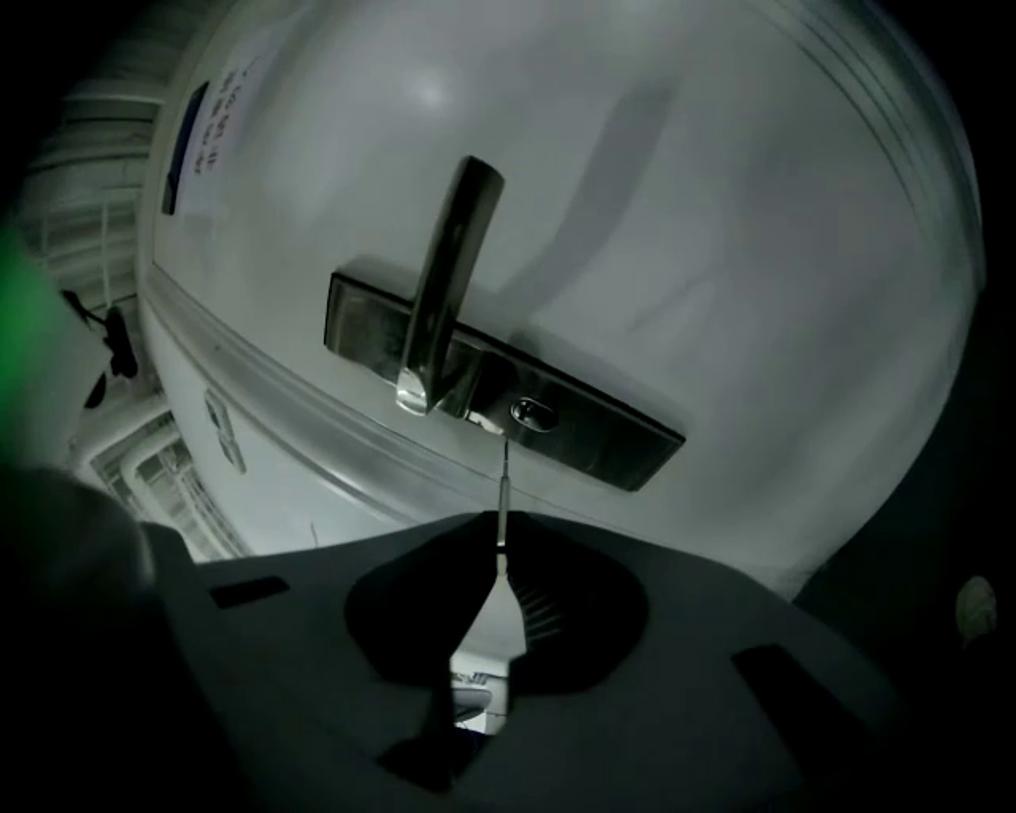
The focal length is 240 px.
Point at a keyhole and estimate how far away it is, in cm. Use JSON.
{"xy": [534, 413], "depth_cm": 18.2}
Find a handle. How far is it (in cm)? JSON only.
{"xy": [448, 285], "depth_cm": 10.0}
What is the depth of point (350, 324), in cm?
17.6
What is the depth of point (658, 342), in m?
0.151
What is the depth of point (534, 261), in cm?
14.4
